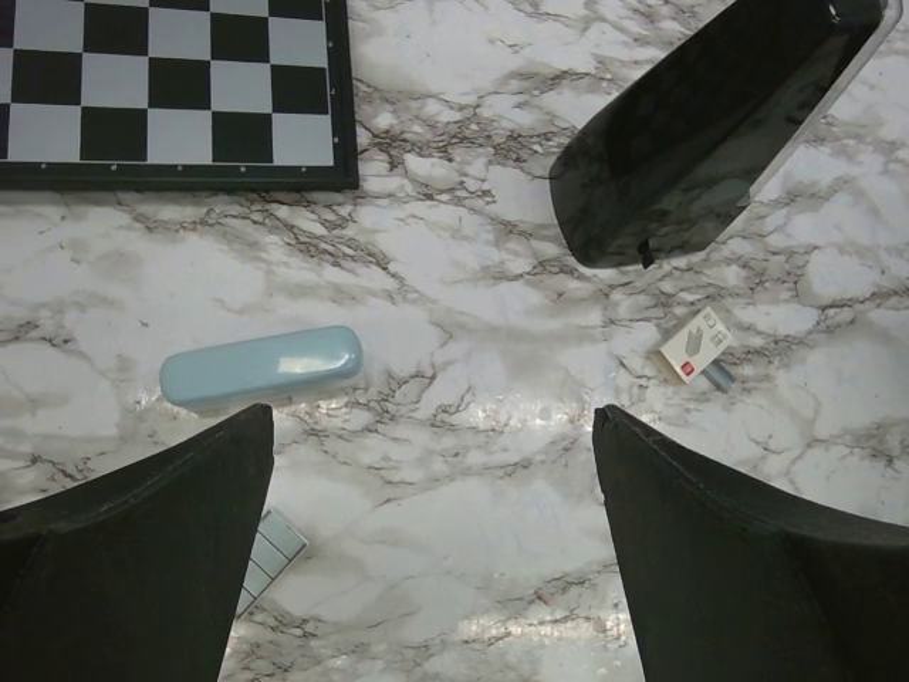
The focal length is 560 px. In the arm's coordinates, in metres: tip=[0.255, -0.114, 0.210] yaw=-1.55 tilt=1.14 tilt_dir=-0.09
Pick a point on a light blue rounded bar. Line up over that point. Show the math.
Light blue rounded bar: pixel (263, 367)
Going straight down, the gripper lands at: (376, 459)
Offset right in the image ~ -0.063 m
Offset up in the image ~ 0.044 m
Image right, in the arm's axes = (cos(yaw), sin(yaw)) = (cos(-1.55), sin(-1.55)) = (0.021, -1.000)
Image up, in the arm's axes = (-sin(yaw), cos(yaw)) = (1.000, 0.021)
Move = offset right * image right + offset up * image up = -0.063 * (0.021, -1.000) + 0.044 * (1.000, 0.021) = (0.043, 0.064) m
Goal = tip + move = (0.255, -0.114) + (0.043, 0.064) = (0.298, -0.050) m
Length of the move = sqrt(0.043**2 + 0.064**2) = 0.077 m
Lined up before moving (within 0.02 m)? 0.077 >= 0.02, so no
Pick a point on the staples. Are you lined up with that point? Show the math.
Staples: pixel (276, 550)
Going straight down, the gripper lands at: (376, 459)
Offset right in the image ~ -0.054 m
Offset up in the image ~ -0.051 m
Image right, in the arm's axes = (cos(yaw), sin(yaw)) = (cos(-1.55), sin(-1.55)) = (0.021, -1.000)
Image up, in the arm's axes = (-sin(yaw), cos(yaw)) = (1.000, 0.021)
Move = offset right * image right + offset up * image up = -0.054 * (0.021, -1.000) + (-0.051) * (1.000, 0.021) = (-0.052, 0.053) m
Goal = tip + move = (0.255, -0.114) + (-0.052, 0.053) = (0.203, -0.061) m
Length of the move = sqrt((-0.052)**2 + 0.053**2) = 0.074 m
Lined up (within 0.02 m)? 0.074 >= 0.02, so no
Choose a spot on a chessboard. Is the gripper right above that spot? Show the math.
Chessboard: pixel (169, 87)
Going straight down, the gripper lands at: (376, 459)
Offset right in the image ~ -0.134 m
Offset up in the image ~ 0.220 m
Image right, in the arm's axes = (cos(yaw), sin(yaw)) = (cos(-1.55), sin(-1.55)) = (0.021, -1.000)
Image up, in the arm's axes = (-sin(yaw), cos(yaw)) = (1.000, 0.021)
Move = offset right * image right + offset up * image up = -0.134 * (0.021, -1.000) + 0.220 * (1.000, 0.021) = (0.217, 0.139) m
Goal = tip + move = (0.255, -0.114) + (0.217, 0.139) = (0.472, 0.025) m
Length of the move = sqrt(0.217**2 + 0.139**2) = 0.258 m
Lined up (within 0.02 m)? 0.258 >= 0.02, so no
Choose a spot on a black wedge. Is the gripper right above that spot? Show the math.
Black wedge: pixel (703, 128)
Going straight down, the gripper lands at: (376, 459)
Offset right in the image ~ 0.146 m
Offset up in the image ~ 0.155 m
Image right, in the arm's axes = (cos(yaw), sin(yaw)) = (cos(-1.55), sin(-1.55)) = (0.021, -1.000)
Image up, in the arm's axes = (-sin(yaw), cos(yaw)) = (1.000, 0.021)
Move = offset right * image right + offset up * image up = 0.146 * (0.021, -1.000) + 0.155 * (1.000, 0.021) = (0.158, -0.143) m
Goal = tip + move = (0.255, -0.114) + (0.158, -0.143) = (0.413, -0.257) m
Length of the move = sqrt(0.158**2 + (-0.143)**2) = 0.213 m
Lined up (within 0.02 m)? 0.213 >= 0.02, so no
